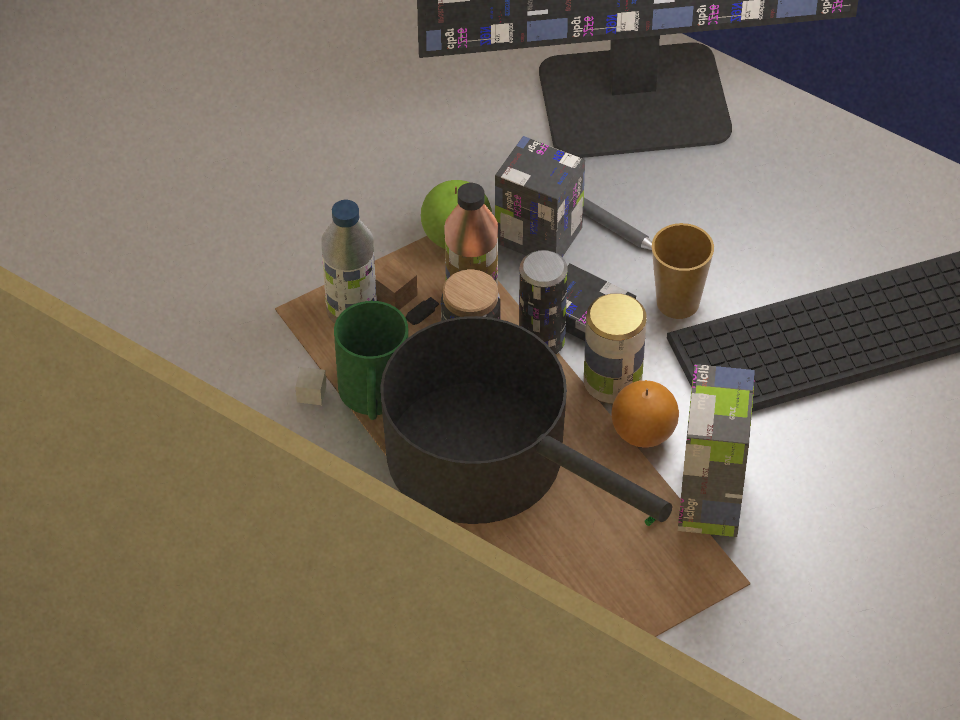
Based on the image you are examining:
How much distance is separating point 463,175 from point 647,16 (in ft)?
0.952

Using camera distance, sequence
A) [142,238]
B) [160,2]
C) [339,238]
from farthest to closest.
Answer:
[160,2] → [142,238] → [339,238]

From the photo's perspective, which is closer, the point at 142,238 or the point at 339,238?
the point at 339,238

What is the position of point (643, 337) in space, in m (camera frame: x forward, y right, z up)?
(2.939, 0.179, 0.025)

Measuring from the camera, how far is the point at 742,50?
4.463 meters

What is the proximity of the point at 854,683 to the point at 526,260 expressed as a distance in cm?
58.7

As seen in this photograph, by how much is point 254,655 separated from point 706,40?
210.6 centimetres

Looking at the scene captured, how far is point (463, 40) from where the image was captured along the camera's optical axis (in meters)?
3.172

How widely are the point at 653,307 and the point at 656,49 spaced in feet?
1.135

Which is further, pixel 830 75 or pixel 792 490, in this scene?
pixel 830 75

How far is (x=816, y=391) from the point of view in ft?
9.885

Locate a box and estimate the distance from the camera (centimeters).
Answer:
[539,198], 305.6 centimeters

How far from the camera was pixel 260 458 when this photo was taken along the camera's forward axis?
92.18 inches

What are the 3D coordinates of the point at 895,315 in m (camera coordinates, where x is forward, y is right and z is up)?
(3.070, 0.476, 0.051)

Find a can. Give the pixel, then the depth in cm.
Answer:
[544, 297], 295.8 cm

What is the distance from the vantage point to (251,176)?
3.225 meters

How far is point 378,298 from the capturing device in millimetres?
3098

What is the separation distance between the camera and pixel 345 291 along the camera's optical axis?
3.025 meters

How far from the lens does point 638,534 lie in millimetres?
2897
